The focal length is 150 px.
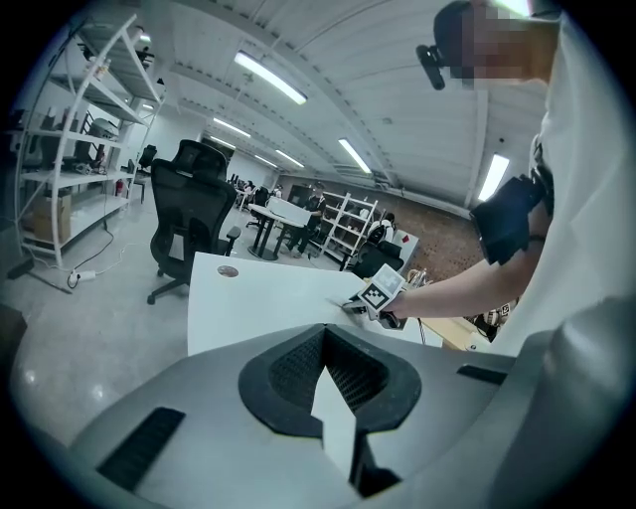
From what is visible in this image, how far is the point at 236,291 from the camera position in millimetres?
315

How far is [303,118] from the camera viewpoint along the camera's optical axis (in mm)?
2684

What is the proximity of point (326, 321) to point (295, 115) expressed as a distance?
400.9cm

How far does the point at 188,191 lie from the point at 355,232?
12.224 ft

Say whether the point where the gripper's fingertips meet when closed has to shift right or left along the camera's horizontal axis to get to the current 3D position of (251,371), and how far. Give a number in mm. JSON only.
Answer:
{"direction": "left", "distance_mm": 39}

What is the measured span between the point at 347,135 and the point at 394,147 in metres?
1.04

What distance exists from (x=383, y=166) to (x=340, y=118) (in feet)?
4.65

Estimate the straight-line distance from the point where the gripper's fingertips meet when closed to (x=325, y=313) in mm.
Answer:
310

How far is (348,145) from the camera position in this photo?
2.50 meters

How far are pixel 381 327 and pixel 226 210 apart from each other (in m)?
0.89

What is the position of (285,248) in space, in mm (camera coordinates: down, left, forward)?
(-103, 827, 3441)

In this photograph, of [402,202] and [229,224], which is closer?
[229,224]

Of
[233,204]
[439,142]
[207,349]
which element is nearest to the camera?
[207,349]

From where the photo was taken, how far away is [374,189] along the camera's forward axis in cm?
418.2

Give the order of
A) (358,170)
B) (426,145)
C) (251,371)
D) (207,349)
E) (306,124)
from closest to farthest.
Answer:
(251,371) → (207,349) → (426,145) → (306,124) → (358,170)

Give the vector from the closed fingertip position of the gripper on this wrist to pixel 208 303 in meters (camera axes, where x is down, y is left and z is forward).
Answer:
(0.046, 0.226, 0.132)

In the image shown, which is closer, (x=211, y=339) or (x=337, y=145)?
(x=211, y=339)

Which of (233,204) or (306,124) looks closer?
(233,204)

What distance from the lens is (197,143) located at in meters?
0.49

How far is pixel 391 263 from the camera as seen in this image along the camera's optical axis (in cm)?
173.0

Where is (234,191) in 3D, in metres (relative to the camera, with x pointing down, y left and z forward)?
(-0.309, 0.440, 0.666)

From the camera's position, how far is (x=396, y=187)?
3.70m

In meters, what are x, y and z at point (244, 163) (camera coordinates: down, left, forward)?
(-3.382, 2.892, 4.854)

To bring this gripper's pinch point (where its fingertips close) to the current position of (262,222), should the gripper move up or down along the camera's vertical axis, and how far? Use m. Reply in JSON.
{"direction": "up", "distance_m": 0.601}

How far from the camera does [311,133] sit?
3.22 meters

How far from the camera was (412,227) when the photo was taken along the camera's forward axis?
346.6cm

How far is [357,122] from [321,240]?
3.10 metres
